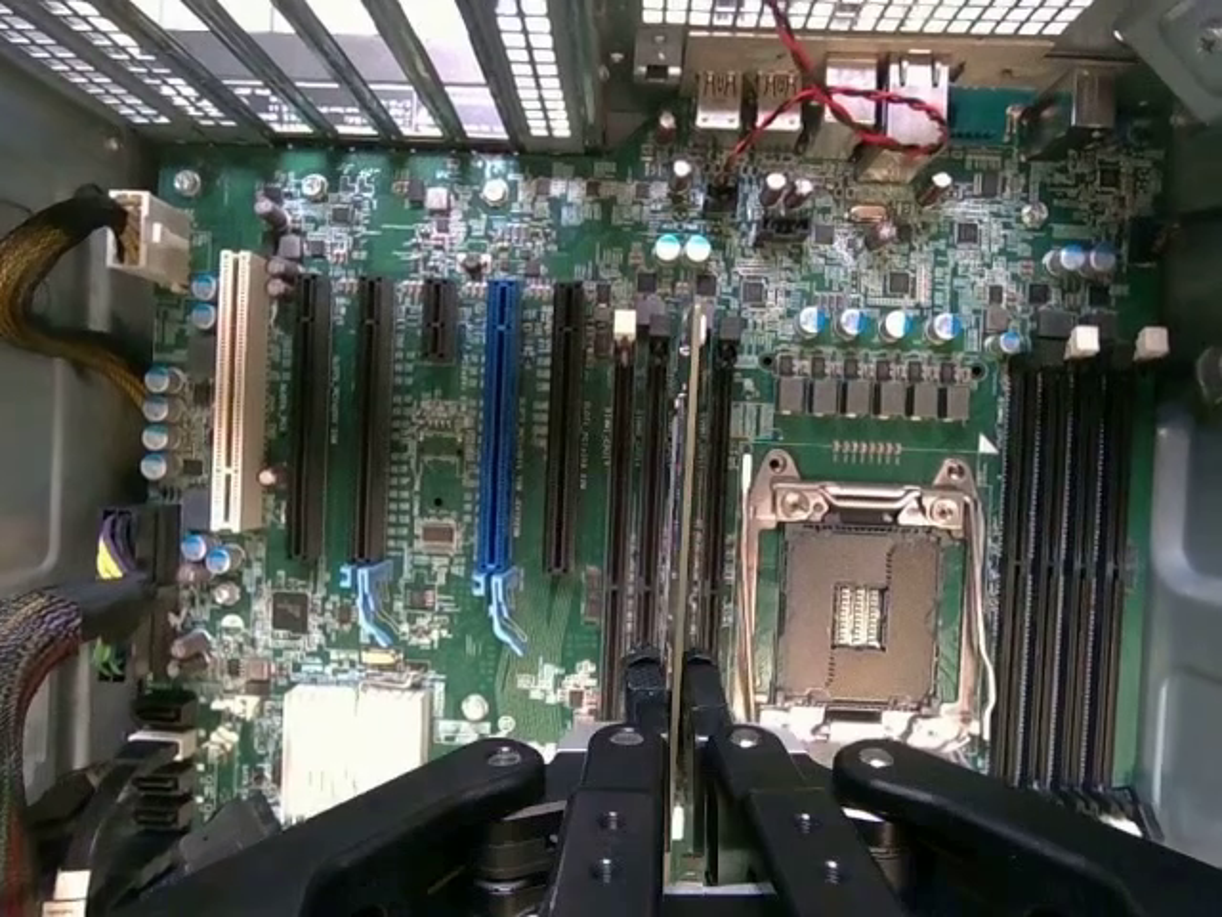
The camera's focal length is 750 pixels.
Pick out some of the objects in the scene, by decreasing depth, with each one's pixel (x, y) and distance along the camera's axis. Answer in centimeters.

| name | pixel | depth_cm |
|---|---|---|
| green motherboard | [673, 342] | 23.1 |
| yellow black cable bundle | [115, 558] | 20.6 |
| red wire | [818, 92] | 20.2 |

